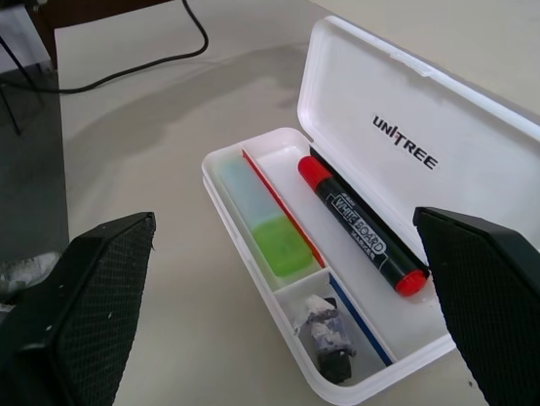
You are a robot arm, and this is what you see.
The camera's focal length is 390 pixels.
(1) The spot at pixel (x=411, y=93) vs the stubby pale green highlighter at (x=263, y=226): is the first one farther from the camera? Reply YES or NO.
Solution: NO.
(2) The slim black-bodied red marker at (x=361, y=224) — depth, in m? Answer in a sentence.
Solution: The distance from the camera to the slim black-bodied red marker at (x=361, y=224) is 0.239m.
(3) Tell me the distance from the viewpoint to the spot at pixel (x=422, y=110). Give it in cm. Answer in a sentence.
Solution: Seen from the camera, the spot at pixel (x=422, y=110) lies at a depth of 20.6cm.
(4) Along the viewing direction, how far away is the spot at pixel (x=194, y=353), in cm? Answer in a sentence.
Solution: The spot at pixel (x=194, y=353) sits 20.9cm from the camera.
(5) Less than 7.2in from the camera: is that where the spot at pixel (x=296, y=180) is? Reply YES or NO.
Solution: NO.
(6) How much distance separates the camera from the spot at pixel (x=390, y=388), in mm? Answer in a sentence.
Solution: The distance from the camera to the spot at pixel (x=390, y=388) is 189mm.
